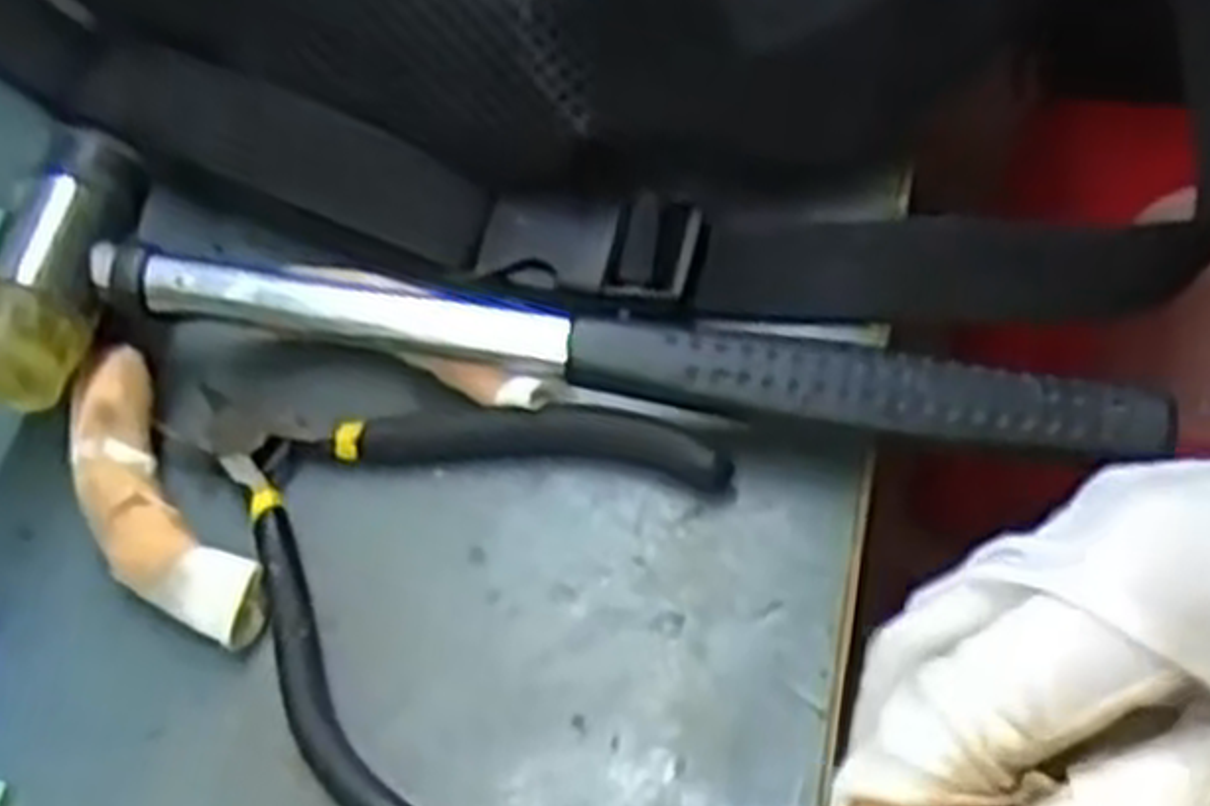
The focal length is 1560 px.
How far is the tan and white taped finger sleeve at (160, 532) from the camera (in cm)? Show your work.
Endpoints: (82, 377), (240, 652)
Actual span ≈ 6.5 cm
Apparent span = √((240 - 82)² + (652 - 377)²) = 317 px
Depth = focal length · actual span / apparent span = 1560 · 6.5 / 317 = 32.0 cm
